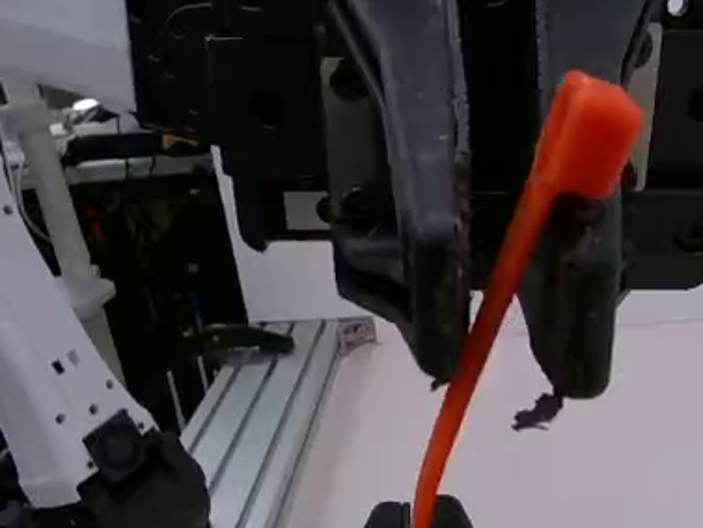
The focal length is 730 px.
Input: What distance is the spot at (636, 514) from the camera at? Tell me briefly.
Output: Somewhere near 57.0 centimeters.
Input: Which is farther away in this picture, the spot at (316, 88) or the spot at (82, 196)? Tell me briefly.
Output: The spot at (82, 196) is deeper.
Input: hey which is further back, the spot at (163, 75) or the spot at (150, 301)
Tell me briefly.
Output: The farther one is the spot at (150, 301).
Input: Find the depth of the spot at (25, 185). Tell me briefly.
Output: Somewhere near 106.4 centimeters.
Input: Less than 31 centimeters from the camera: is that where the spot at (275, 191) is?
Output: Yep
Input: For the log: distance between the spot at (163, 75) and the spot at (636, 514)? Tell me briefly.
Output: approx 51.0 centimeters
